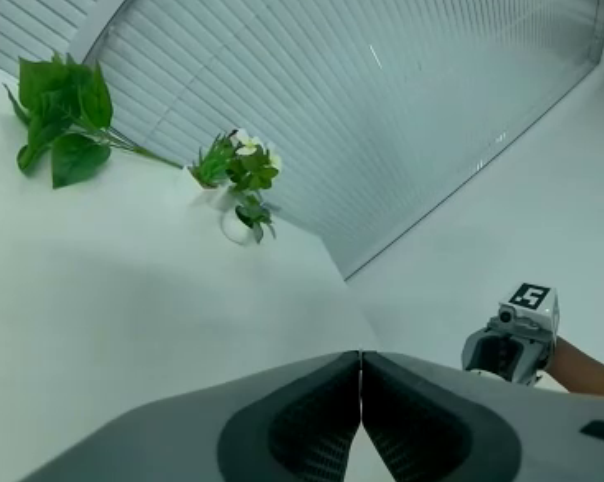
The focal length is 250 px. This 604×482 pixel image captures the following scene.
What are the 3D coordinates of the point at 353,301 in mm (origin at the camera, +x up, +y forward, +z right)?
(-169, 661, 136)

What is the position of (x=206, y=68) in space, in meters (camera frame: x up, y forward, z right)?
(0.285, 0.368, -0.171)

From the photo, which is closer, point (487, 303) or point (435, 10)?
point (435, 10)

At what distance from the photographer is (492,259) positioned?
0.828m

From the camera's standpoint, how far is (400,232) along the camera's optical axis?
103.0 centimetres

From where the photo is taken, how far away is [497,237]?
82.8 centimetres

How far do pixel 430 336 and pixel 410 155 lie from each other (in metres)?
0.738

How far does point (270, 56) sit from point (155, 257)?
14.60 inches

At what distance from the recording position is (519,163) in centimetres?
80.8

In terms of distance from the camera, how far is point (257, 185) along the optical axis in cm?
41.1

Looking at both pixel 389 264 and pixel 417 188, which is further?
pixel 389 264

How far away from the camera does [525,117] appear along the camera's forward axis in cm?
73.0

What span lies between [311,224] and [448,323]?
699 millimetres

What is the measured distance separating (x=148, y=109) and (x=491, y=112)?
988mm

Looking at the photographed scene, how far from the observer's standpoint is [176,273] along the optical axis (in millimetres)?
311

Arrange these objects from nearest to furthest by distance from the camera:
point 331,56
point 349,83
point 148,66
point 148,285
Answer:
1. point 148,285
2. point 148,66
3. point 331,56
4. point 349,83

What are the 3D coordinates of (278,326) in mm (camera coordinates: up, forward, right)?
(-134, 386, -39)

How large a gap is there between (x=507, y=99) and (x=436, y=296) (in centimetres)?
84.1

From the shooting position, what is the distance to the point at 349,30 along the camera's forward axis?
378 millimetres

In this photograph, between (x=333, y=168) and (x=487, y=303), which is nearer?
(x=333, y=168)

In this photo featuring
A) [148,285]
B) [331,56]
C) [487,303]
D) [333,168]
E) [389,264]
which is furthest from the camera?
[389,264]

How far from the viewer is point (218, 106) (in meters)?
0.423

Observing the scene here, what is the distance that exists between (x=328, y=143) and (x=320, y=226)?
0.289 metres
